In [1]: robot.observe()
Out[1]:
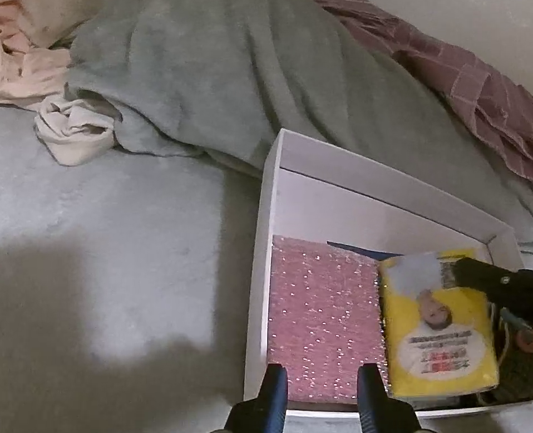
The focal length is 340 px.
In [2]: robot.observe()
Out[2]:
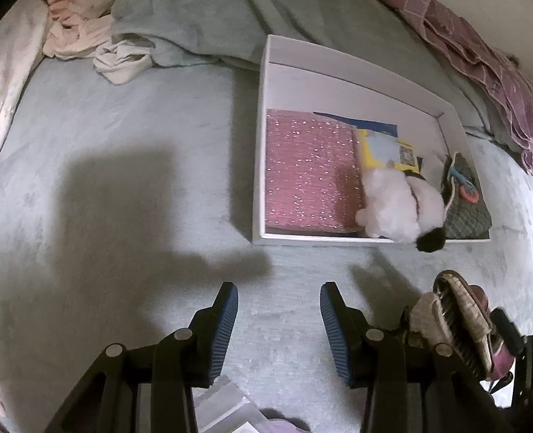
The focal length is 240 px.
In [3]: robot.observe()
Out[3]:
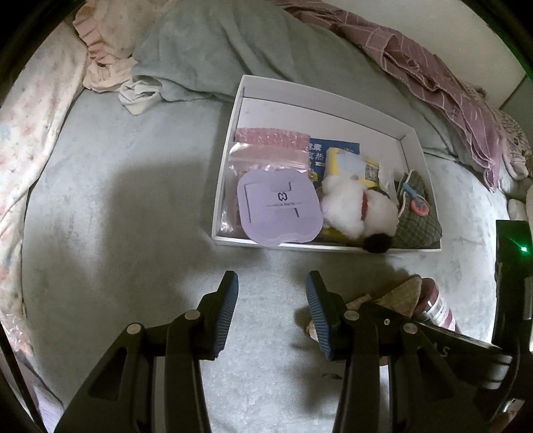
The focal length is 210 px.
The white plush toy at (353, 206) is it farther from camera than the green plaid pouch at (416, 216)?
no
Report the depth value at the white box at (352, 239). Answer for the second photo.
The distance from the camera to the white box at (352, 239) is 15.2 cm.
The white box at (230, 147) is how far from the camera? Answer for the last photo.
Relative to the camera, the white box at (230, 147) sits at a depth of 17.9 cm.
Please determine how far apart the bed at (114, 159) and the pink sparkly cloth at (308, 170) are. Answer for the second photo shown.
The distance separating the bed at (114, 159) and the pink sparkly cloth at (308, 170) is roughly 16.9 cm.
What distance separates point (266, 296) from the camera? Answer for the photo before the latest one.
In camera coordinates, point (266, 296) has a depth of 16.7 cm.
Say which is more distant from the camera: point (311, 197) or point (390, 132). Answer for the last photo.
Comparing how far point (311, 197) and point (390, 132) are from the camera, the farther is point (390, 132).
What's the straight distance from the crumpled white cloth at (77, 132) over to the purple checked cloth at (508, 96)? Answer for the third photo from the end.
distance from the crumpled white cloth at (77, 132) to the purple checked cloth at (508, 96) is roughly 99.5 cm
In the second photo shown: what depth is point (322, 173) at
Relative to the camera, point (322, 173) sits at a depth of 17.8 cm.
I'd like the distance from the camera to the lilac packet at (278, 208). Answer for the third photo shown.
The distance between the camera and the lilac packet at (278, 208) comes out to 14.9 cm.
